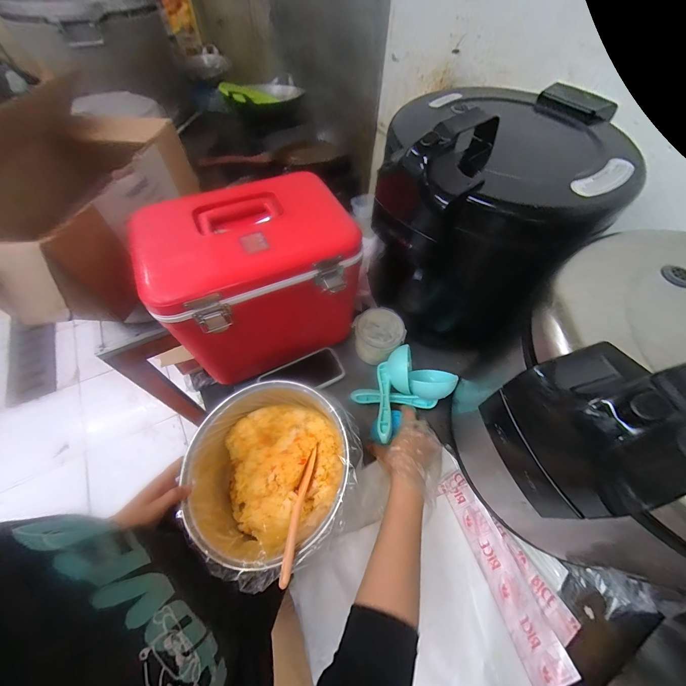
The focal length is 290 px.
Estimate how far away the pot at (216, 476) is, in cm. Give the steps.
Edge pixels: (261, 382), (261, 591)
Real span ≈ 31.4 cm
Apparent span = 591 - 382 = 209 px
Depth = focal length × real span / apparent span = 290 × 31.4 / 209 = 43.6 cm
